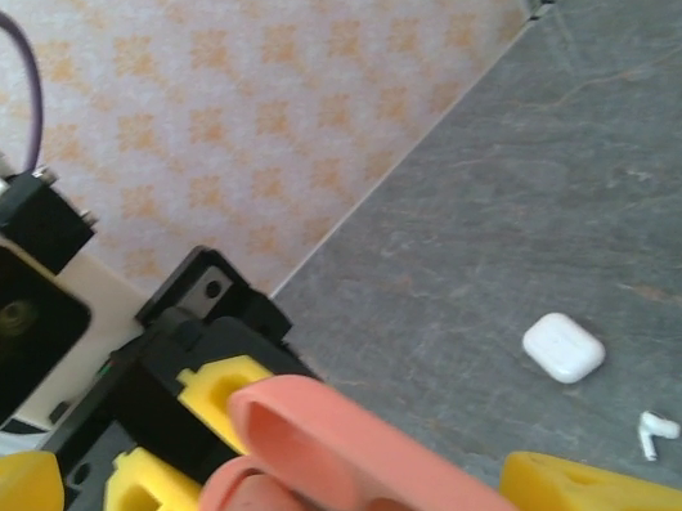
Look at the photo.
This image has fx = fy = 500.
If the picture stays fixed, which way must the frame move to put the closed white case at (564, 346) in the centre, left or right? right
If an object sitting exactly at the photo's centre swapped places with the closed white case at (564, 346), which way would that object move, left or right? right
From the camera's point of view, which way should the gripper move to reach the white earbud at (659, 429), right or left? right
